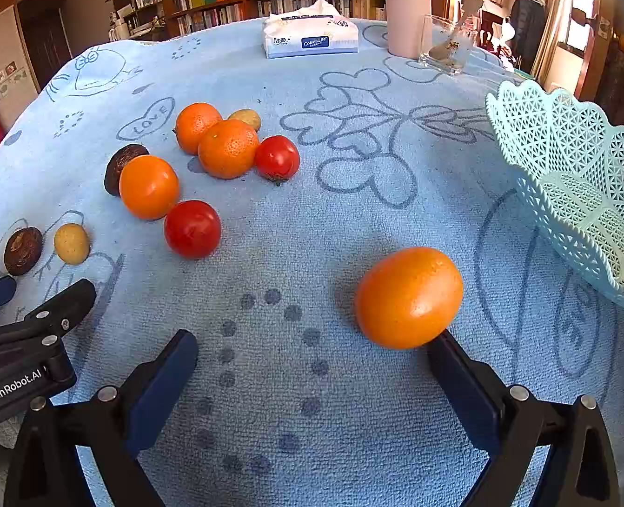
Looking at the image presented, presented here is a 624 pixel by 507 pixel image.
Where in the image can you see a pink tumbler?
(407, 7)

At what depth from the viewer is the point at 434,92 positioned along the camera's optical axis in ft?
0.788

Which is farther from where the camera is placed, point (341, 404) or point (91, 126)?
point (91, 126)

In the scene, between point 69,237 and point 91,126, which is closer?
point 69,237

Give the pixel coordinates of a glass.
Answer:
(446,44)

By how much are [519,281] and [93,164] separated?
33.4 cm

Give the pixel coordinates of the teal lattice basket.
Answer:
[592, 191]

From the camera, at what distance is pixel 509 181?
163 mm

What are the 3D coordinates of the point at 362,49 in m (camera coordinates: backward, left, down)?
(-0.333, -0.074, -0.295)

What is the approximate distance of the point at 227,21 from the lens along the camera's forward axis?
1.243 meters

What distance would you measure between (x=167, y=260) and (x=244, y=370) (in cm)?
7.3

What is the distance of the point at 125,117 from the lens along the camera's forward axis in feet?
0.803

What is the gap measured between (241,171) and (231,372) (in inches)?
4.48

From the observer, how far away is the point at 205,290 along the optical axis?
12.6 centimetres

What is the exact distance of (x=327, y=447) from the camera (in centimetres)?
8.2

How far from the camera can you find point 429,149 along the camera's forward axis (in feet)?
0.595

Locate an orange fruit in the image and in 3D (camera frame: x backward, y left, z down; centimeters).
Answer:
[408,298], at (-8.9, -3.2, 1.5)

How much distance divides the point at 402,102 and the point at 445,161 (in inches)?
3.50

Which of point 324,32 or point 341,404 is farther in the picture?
point 324,32

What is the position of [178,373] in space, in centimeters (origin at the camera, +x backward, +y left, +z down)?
(-8.6, 4.7, 4.2)

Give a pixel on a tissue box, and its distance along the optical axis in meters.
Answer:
(311, 40), 0.295 meters

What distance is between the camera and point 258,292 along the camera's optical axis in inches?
4.86
